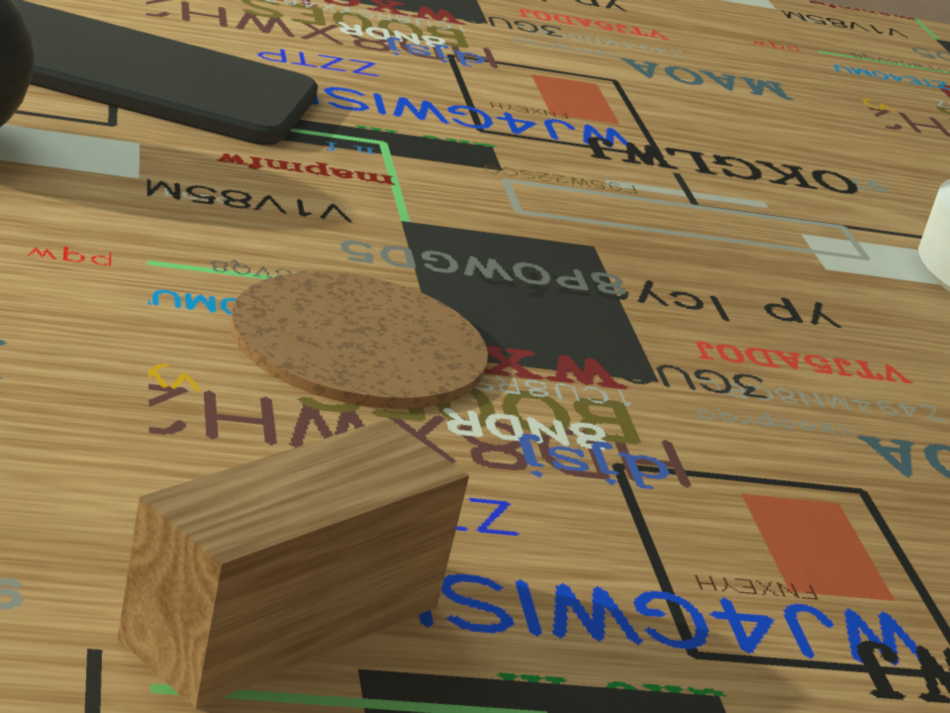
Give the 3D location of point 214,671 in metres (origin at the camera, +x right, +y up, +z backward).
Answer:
(-0.062, -0.075, -0.450)

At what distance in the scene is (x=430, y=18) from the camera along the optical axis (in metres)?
0.966

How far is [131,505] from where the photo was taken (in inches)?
20.51

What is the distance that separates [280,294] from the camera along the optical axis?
64.5 cm

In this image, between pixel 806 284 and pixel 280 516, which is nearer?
pixel 280 516

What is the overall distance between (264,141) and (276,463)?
31.5 cm

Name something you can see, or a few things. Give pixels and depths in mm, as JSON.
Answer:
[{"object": "coaster", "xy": [358, 340], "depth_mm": 627}]

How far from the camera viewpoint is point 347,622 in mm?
481

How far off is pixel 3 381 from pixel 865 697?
264mm

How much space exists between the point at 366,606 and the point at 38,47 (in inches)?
15.46

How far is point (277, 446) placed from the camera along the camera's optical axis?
56.5 cm

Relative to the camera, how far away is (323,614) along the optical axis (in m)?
0.471

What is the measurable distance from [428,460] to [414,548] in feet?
0.075

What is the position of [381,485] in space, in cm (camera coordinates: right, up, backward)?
(-2.3, -3.2, -47.7)

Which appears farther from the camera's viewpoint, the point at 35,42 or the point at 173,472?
the point at 35,42

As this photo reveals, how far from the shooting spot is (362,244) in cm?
70.5

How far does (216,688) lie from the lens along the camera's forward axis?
17.84 inches

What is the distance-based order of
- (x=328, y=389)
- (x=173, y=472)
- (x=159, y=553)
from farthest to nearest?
(x=328, y=389) → (x=173, y=472) → (x=159, y=553)
